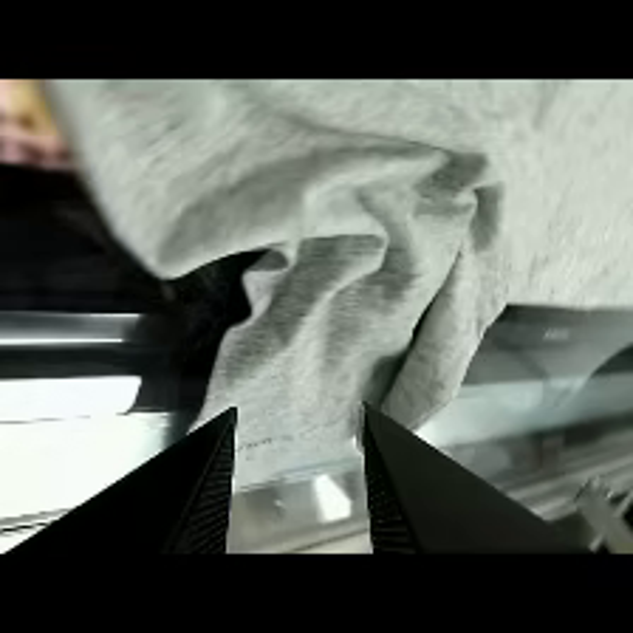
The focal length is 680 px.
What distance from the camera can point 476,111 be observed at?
0.225 m

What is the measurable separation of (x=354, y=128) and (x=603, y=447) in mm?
427

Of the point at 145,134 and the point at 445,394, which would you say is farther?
the point at 445,394

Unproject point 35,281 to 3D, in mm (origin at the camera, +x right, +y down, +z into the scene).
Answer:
(-66, -12, 174)

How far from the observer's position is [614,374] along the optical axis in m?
0.455

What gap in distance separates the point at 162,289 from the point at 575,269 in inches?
8.63

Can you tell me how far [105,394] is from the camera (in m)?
0.208

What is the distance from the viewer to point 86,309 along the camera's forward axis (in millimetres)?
187

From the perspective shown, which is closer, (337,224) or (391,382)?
(337,224)

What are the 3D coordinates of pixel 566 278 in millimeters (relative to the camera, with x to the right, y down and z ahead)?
(132, -24, 329)

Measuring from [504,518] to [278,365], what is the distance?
0.134m

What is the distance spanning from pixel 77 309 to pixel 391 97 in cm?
11.0

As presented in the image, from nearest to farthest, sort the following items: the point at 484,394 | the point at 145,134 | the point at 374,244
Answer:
the point at 145,134 < the point at 374,244 < the point at 484,394

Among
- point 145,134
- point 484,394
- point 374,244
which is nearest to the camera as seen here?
point 145,134

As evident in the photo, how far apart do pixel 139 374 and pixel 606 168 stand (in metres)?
0.216

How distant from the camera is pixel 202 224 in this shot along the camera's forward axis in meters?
0.186

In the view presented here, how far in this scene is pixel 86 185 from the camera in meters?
0.167

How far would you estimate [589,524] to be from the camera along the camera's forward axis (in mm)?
482

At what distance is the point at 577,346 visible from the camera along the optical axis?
39.5 centimetres

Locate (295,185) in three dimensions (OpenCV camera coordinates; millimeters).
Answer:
(0, -41, 196)

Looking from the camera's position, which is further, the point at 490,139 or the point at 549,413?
the point at 549,413

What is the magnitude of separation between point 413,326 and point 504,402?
5.00 inches

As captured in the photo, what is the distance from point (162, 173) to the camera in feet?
0.568
